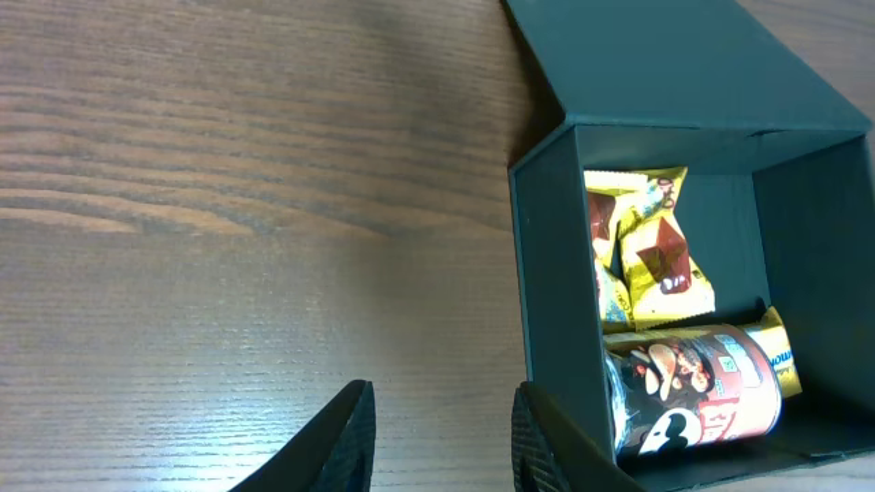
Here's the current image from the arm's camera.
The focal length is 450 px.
Measuring sideways from the yellow packet at x=670, y=286, which edge of the frame, left or right, could a ruler reach only in the longest distance?
=> Left
If the gripper needs to reach the yellow packet at x=670, y=286, does it go right or left from the camera's viewpoint?
=> Right
